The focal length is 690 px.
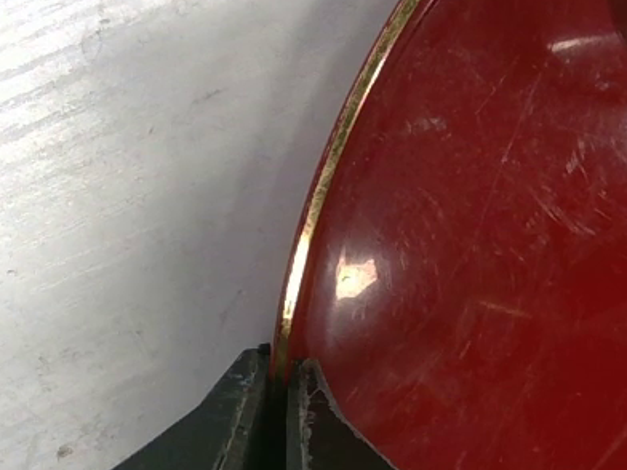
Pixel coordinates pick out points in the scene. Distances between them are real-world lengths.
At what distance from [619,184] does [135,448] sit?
12.4cm

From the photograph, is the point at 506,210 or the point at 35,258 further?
the point at 506,210

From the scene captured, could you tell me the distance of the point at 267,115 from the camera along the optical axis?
0.138 m

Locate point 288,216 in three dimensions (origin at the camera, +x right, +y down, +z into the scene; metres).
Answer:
(-0.005, -0.004, 0.143)

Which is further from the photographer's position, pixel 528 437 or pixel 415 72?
pixel 528 437

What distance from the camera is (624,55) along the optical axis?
153 millimetres

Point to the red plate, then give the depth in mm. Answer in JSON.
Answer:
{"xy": [525, 219], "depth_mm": 157}

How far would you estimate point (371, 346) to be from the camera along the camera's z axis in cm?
15.5

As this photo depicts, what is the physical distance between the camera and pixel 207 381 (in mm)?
147

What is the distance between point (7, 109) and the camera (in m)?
0.128

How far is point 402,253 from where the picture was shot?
15.2 centimetres

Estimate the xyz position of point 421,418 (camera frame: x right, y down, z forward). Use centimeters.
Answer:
(2.6, 4.4, 16.2)

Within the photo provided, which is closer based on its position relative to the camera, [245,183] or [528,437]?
[245,183]

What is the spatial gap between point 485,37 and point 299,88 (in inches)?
1.60

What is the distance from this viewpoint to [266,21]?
0.135m

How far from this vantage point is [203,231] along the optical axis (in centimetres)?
14.0

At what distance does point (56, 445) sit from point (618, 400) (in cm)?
13.5

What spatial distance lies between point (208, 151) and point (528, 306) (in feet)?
0.268
